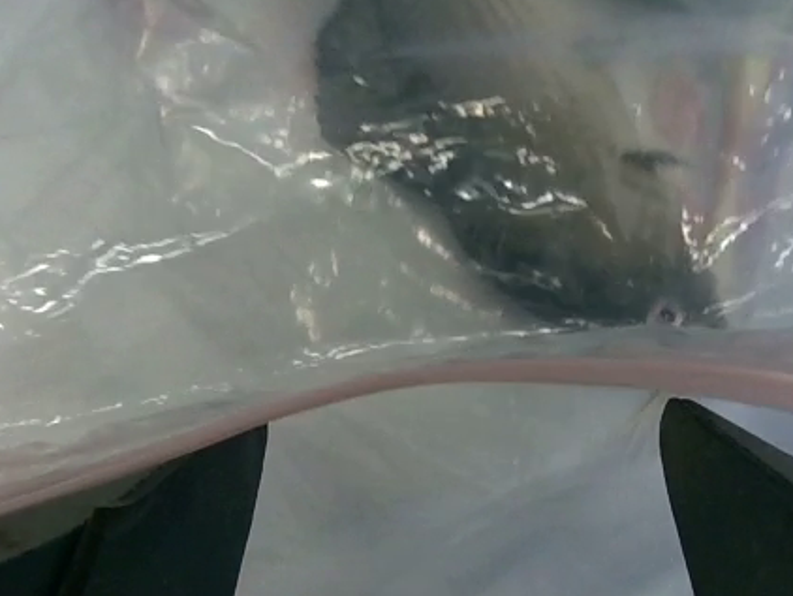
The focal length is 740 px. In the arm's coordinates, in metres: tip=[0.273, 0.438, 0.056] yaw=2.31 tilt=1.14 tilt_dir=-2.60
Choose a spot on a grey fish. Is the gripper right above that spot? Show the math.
Grey fish: pixel (562, 162)
Going straight down, the gripper lands at: (395, 434)
Error right in the picture ≈ 0.045 m
Error up in the picture ≈ 0.078 m
Picture right, in the arm's axes = (cos(yaw), sin(yaw)) = (cos(2.31), sin(2.31)) = (-0.674, 0.739)
Picture up, in the arm's axes = (-sin(yaw), cos(yaw)) = (-0.739, -0.674)
Move = error right × picture right + error up × picture up = 0.045 × (-0.674, 0.739) + 0.078 × (-0.739, -0.674) = (-0.088, -0.019) m
Goal = tip + move = (0.273, 0.438) + (-0.088, -0.019) = (0.185, 0.419) m
Length of the move = √((-0.088)² + (-0.019)²) = 0.090 m
Lined up (within 0.02 m)? 0.090 ≥ 0.02, so no
